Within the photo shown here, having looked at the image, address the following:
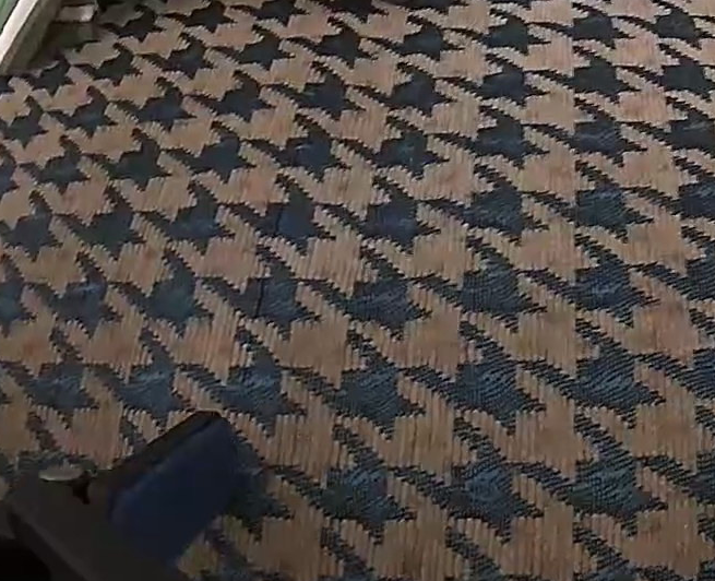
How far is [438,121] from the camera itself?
21.0 cm

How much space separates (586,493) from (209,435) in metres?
0.073

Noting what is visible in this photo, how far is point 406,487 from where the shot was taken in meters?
0.159

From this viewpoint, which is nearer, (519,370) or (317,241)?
(519,370)

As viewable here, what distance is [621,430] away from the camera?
15.5 centimetres

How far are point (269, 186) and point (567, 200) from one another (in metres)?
0.076

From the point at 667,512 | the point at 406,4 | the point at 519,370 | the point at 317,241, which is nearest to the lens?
the point at 667,512

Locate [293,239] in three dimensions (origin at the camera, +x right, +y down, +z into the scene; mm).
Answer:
(-16, -12, 198)

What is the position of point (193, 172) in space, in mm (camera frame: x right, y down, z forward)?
(-45, -31, 216)

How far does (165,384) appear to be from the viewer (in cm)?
18.2

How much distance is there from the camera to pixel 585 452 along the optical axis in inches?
6.09

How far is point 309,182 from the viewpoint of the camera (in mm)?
206

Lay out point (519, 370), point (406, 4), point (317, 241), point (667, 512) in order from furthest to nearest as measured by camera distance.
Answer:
1. point (406, 4)
2. point (317, 241)
3. point (519, 370)
4. point (667, 512)

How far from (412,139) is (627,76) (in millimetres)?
62

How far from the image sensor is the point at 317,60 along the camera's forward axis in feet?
0.763

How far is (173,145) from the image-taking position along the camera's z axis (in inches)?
8.79

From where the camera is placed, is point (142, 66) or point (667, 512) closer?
point (667, 512)

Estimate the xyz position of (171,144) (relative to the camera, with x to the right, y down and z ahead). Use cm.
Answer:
(-5.3, -4.0, 22.4)

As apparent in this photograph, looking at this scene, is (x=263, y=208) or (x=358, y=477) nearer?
(x=358, y=477)

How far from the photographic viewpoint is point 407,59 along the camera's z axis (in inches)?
8.91

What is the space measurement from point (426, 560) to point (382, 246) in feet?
0.247

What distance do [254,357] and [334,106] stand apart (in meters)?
0.078

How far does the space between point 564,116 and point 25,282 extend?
150 mm
